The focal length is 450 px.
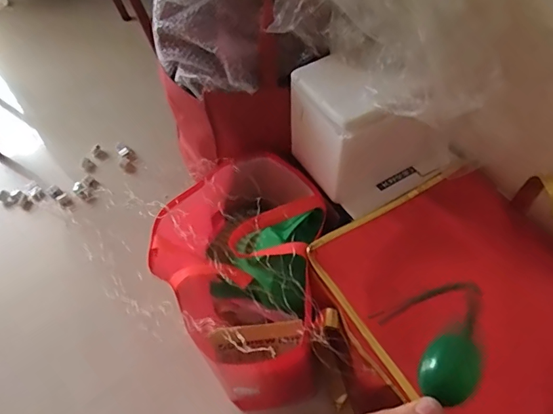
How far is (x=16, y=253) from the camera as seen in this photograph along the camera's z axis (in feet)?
3.198

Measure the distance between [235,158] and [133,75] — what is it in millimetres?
905

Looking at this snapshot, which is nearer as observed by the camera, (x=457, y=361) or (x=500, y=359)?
(x=457, y=361)

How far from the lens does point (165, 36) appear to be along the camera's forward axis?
671 millimetres

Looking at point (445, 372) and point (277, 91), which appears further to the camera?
point (277, 91)

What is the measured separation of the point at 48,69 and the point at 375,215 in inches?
49.13

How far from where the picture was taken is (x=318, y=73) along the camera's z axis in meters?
0.629

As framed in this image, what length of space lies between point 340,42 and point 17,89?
4.045ft

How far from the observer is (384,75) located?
22.88 inches

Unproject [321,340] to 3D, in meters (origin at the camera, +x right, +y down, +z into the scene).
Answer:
(0.056, 0.167, 0.573)

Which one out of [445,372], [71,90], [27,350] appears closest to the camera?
[445,372]

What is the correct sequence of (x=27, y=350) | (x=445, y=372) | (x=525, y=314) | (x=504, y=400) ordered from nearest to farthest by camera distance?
(x=445, y=372) < (x=504, y=400) < (x=525, y=314) < (x=27, y=350)

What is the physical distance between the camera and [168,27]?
663mm

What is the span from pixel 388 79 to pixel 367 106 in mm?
50

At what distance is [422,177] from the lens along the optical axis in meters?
0.738

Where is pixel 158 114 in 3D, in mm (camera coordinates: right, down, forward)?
(-439, -343, 1656)

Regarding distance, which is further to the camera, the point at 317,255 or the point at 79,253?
the point at 79,253

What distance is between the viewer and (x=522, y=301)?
611mm

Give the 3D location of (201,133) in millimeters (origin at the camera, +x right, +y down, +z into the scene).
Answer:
(-133, -130, 795)

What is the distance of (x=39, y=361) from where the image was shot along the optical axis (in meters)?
0.892

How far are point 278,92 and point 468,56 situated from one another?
0.858 ft

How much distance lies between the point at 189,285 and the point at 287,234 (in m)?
0.179

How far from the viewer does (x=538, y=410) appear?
0.521 m
